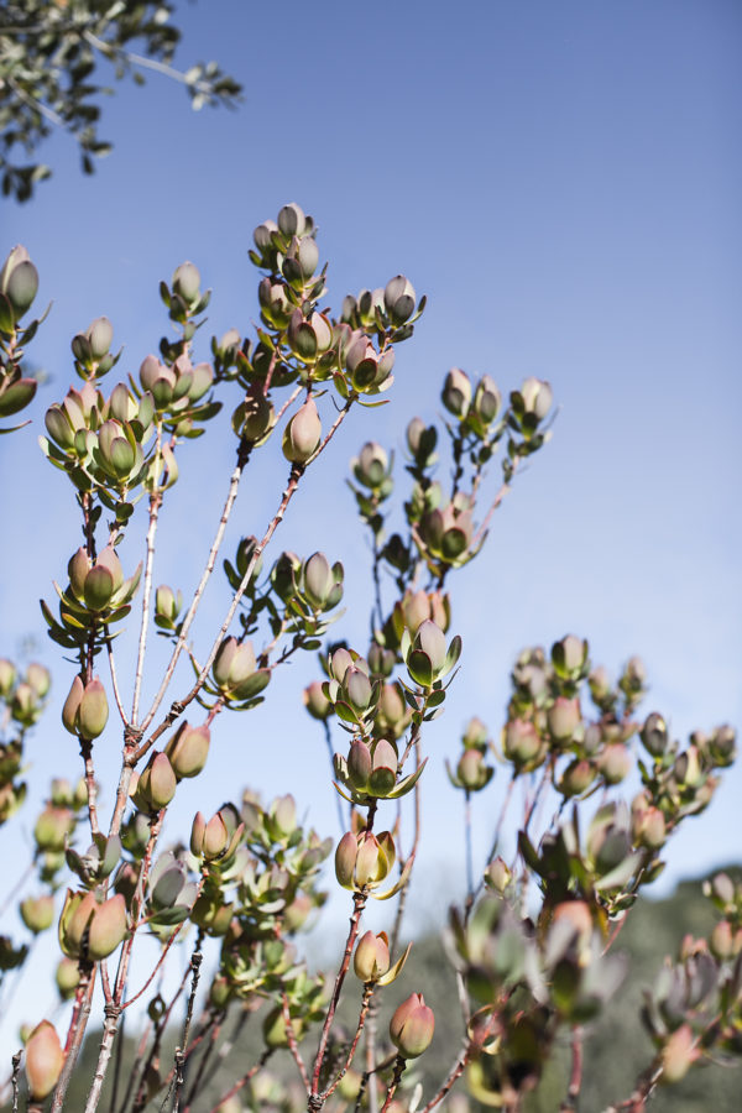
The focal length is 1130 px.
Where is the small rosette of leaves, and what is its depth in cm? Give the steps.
Pixel: (92, 597)
Edges: (57, 642), (119, 560)
Span in pixels = √((119 - 57)² + (642 - 560)²) = 103 px
Actual span ≈ 4.7 cm
Depth = focal length · actual span / span in pixels = 1130 · 4.7 / 103 = 51.6 cm
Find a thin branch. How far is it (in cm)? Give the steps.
Pixel: (149, 576)
Edges: (134, 722), (161, 423)
Span in pixels = √((161 - 134)² + (722 - 423)²) = 300 px
Actual span ≈ 16.0 cm
Depth = focal length · actual span / span in pixels = 1130 · 16.0 / 300 = 60.3 cm
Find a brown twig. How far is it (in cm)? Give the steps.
Pixel: (338, 983)
Edges: (313, 1095), (362, 889)
Span in pixels = √((362 - 313)² + (1095 - 889)²) = 212 px
Actual span ≈ 9.1 cm
Depth = focal length · actual span / span in pixels = 1130 · 9.1 / 212 = 48.5 cm
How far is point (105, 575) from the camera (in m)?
0.511
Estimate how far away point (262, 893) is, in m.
0.657
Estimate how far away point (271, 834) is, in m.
0.690
